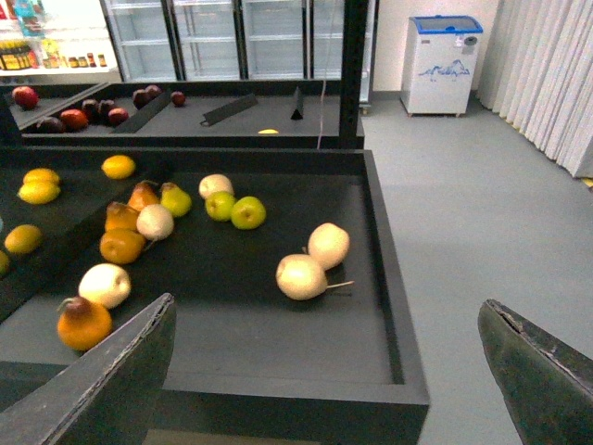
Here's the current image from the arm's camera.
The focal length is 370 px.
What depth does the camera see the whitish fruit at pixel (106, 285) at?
24.8 inches
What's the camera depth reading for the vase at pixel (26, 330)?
No vase in view
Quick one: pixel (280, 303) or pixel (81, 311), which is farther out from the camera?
Pixel (280, 303)
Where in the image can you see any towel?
Not in the image
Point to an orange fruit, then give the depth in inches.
(84, 323), 21.4 inches
